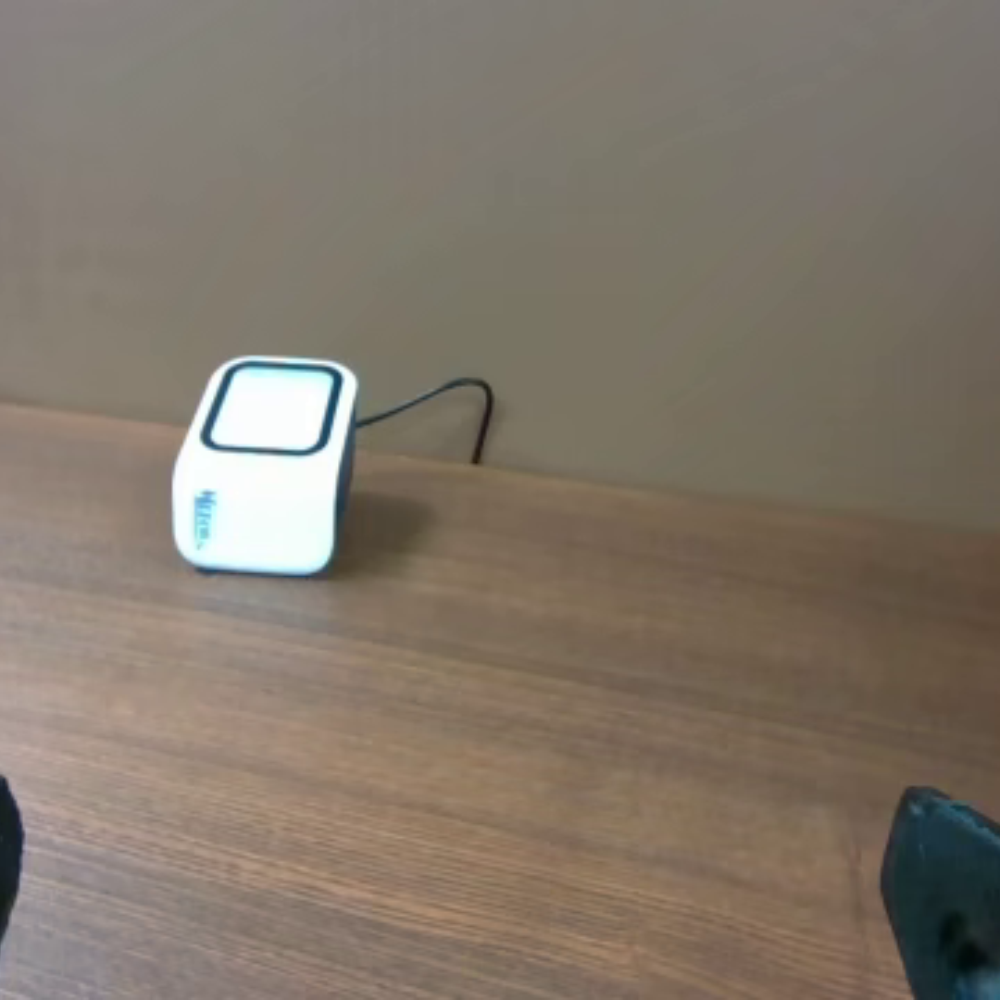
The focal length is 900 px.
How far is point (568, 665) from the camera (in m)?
0.439
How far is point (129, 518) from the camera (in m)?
0.553
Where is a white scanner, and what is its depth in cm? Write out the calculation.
Location: (259, 481)
Edge pixels: (180, 458), (349, 470)
Span in pixels = √((349 − 180)² + (470 − 458)²) = 169 px
Real span ≈ 9.2 cm
Distance = focal length × real span ÷ span in pixels = 900 × 9.2 ÷ 169 = 49.0 cm
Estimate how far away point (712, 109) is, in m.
0.523
